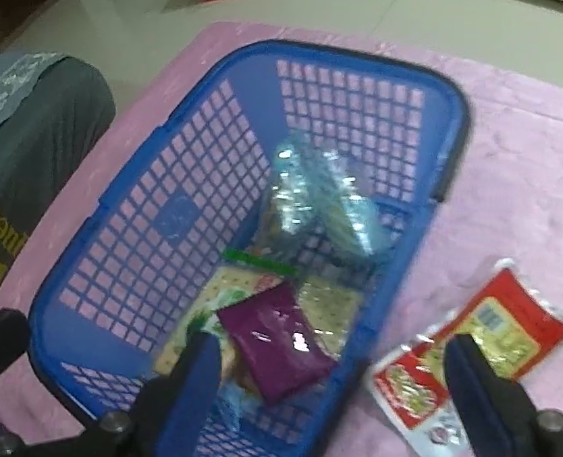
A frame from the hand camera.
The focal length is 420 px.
The camera sees the surface at x=156, y=393 at a depth of 0.087 m.
In this photo, of the surface at x=399, y=101 and the surface at x=275, y=283, the one closer to the camera is the surface at x=399, y=101.
Out of the surface at x=293, y=31 and the surface at x=92, y=32, the one further from the camera is the surface at x=92, y=32.
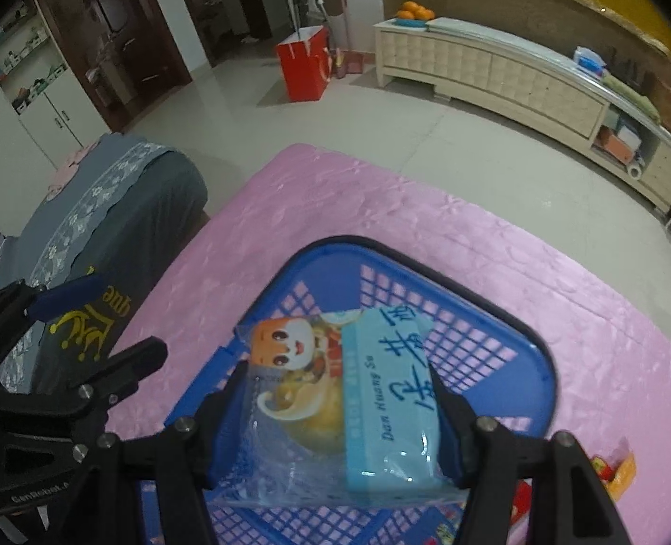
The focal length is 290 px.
The camera sees the surface at x=432, y=119 at a depth of 1.143 m.
In this photo, of the surface at x=336, y=326 and the surface at x=364, y=147, the one closer to the camera is the surface at x=336, y=326.
Out of the surface at x=343, y=401 and the surface at x=97, y=266, the one further from the camera is the surface at x=97, y=266.
